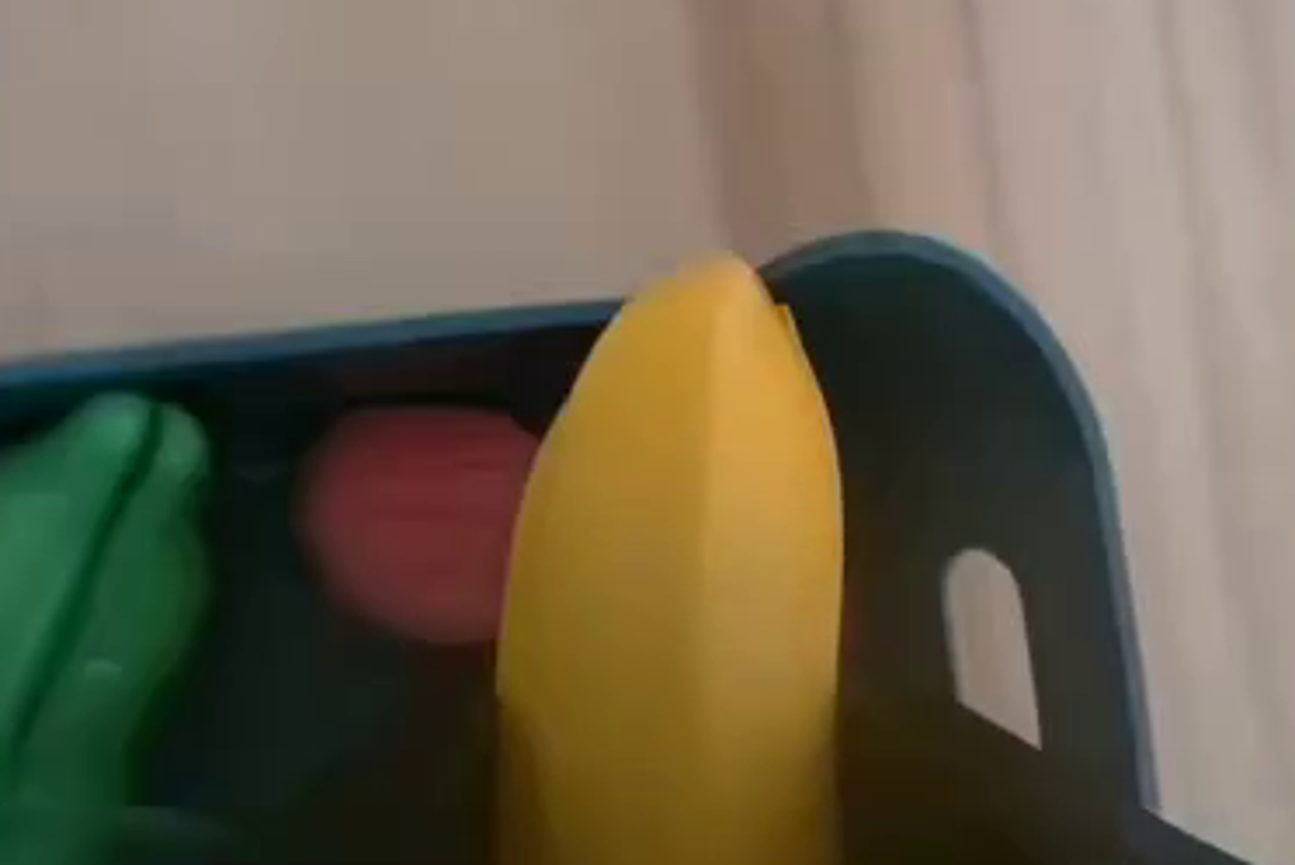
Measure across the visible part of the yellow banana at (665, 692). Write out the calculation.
Real span ≈ 2.9 cm
Edge pixels: (499, 704), (838, 681)
Span in the image = sqrt((838 - 499)^2 + (704 - 681)^2) = 340 px
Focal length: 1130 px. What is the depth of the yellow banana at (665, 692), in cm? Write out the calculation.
Distance = focal length * real span / span in the image = 1130 * 2.9 / 340 = 9.6 cm
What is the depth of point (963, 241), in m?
0.181
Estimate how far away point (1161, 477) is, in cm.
19.2
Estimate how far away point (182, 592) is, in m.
0.114
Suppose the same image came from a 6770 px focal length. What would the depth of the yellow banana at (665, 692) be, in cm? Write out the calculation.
Distance = focal length * real span / span in the image = 6770 * 2.9 / 340 = 57.7 cm
